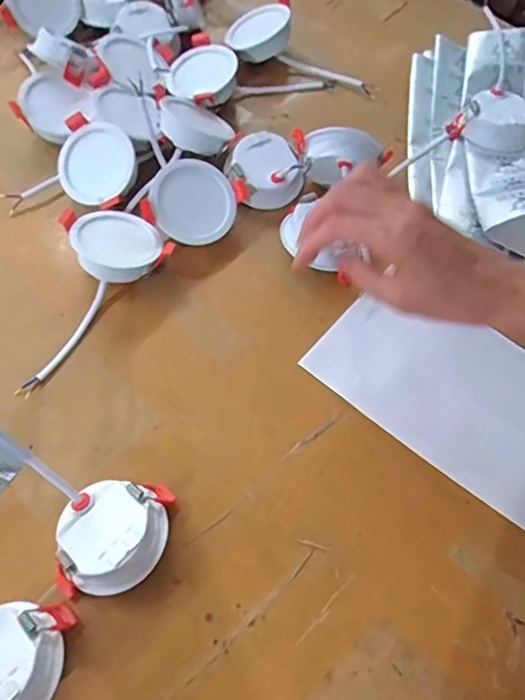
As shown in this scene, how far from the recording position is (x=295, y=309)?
0.465 m

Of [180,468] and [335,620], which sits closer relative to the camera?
[335,620]

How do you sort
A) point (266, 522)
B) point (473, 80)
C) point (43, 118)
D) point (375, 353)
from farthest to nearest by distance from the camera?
1. point (473, 80)
2. point (43, 118)
3. point (375, 353)
4. point (266, 522)

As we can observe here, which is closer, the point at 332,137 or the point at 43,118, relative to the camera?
the point at 332,137

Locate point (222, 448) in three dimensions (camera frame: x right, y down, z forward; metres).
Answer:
(-0.030, 0.072, 0.403)

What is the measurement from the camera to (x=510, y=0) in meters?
1.828

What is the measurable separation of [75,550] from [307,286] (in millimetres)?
275

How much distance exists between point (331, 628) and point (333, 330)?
0.691ft

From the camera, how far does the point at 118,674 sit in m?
0.333

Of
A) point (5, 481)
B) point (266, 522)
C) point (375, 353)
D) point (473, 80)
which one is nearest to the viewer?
point (5, 481)

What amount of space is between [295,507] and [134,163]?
323 millimetres

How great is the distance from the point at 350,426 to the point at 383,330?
8.1cm

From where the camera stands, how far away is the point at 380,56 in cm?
66.0

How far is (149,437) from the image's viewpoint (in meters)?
0.405

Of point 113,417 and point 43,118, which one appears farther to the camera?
point 43,118

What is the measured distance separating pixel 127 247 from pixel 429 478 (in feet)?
0.958

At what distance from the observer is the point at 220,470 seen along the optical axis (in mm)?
395

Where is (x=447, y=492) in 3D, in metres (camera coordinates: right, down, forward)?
(0.130, 0.100, 0.386)

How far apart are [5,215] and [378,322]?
346mm

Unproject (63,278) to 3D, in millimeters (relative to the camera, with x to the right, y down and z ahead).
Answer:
(-171, -62, 469)

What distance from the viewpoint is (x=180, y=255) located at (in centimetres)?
47.9

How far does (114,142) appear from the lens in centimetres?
48.5

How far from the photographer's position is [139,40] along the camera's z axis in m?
0.565
